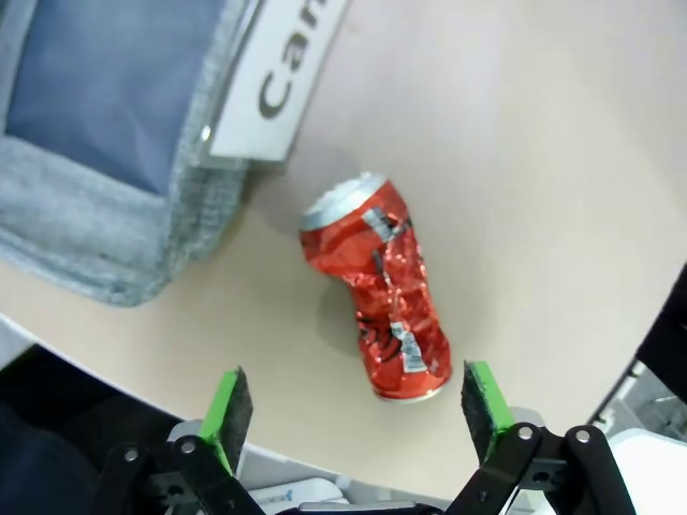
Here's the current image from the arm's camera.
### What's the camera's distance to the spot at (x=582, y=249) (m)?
Around 0.234m

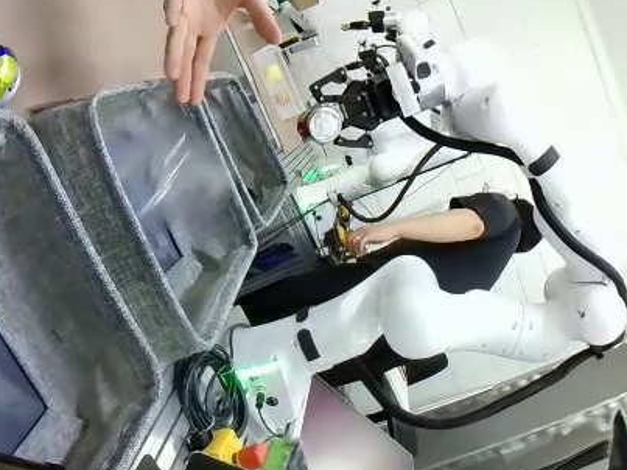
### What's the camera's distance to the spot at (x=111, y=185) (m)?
Around 0.390m

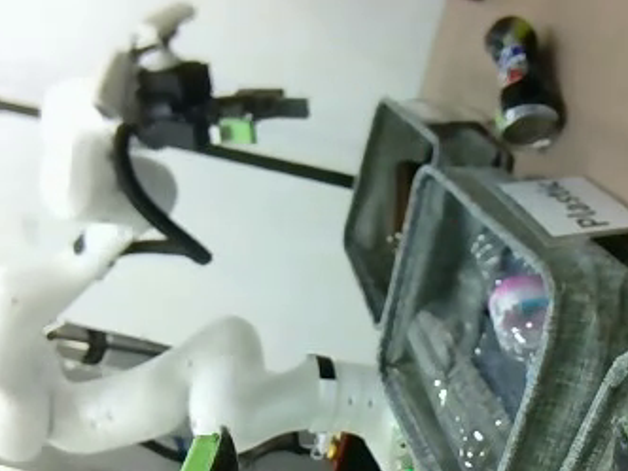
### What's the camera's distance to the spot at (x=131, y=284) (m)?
Around 1.858m

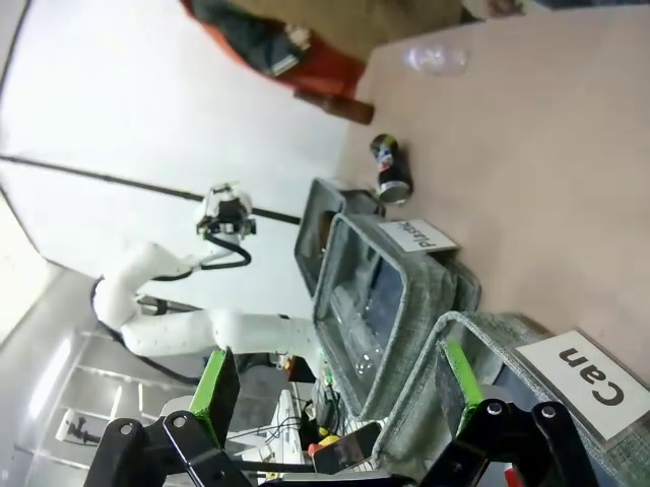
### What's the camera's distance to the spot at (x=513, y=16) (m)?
Around 0.393m

